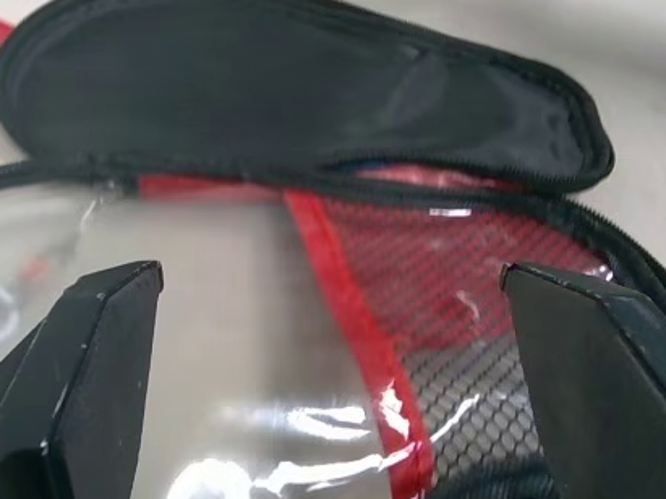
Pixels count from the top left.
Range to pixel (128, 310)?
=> Around 8.6 centimeters.
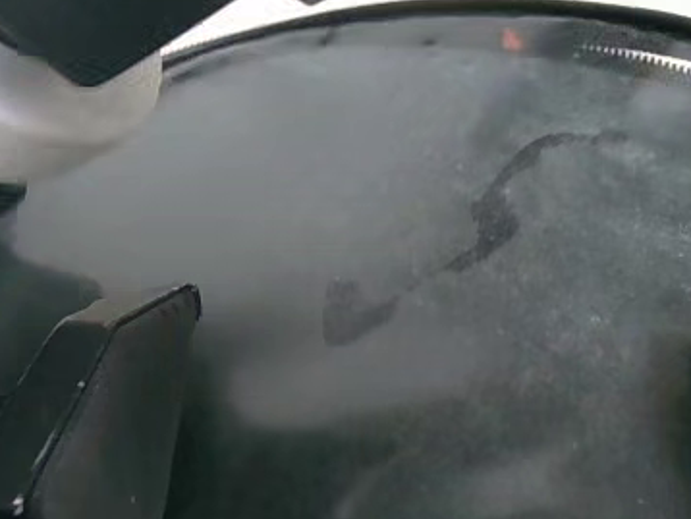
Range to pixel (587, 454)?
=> Around 9.7 centimeters.
